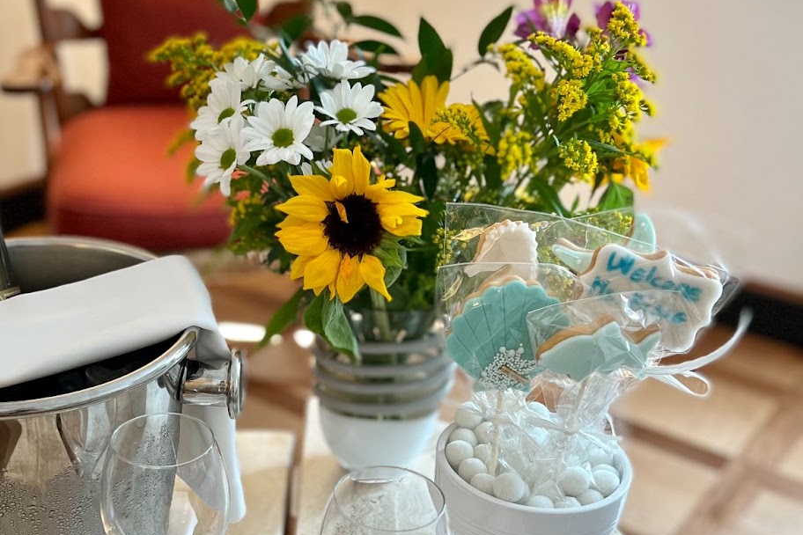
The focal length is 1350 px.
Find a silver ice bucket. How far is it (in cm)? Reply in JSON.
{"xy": [27, 463], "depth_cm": 73.4}
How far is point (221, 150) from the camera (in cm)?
82.0
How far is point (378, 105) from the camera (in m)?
0.822
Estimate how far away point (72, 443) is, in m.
0.737
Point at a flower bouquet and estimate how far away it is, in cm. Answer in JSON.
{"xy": [406, 141], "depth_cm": 88.7}
